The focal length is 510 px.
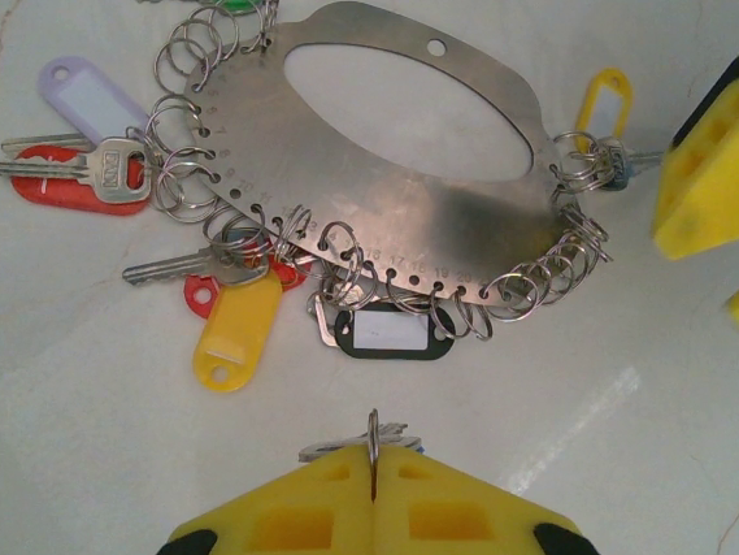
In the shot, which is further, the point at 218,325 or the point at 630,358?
the point at 630,358

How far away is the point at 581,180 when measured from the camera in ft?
0.741

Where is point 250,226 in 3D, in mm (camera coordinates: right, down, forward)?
(-45, -19, 192)

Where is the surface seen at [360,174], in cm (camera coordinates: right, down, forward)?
(-0.4, -4.1, 20.6)

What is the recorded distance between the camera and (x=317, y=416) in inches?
7.44

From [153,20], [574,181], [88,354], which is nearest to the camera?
[88,354]

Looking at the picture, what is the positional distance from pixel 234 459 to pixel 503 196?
149 millimetres

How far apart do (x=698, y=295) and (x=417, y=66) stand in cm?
16.2

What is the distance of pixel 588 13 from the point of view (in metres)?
0.246

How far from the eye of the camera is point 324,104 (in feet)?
0.694

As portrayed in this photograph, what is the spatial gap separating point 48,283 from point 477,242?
0.162m

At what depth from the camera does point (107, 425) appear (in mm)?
175

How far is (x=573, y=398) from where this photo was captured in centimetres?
20.9

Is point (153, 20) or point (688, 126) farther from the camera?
point (153, 20)

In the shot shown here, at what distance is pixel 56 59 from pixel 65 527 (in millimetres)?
169

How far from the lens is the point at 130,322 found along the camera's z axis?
18.2 centimetres

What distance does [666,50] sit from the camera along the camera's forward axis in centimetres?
25.1

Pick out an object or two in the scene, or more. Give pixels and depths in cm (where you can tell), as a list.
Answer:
- keys (108,177): 18.5 cm
- black-framed label (387,333): 19.5 cm
- held key (321,451)
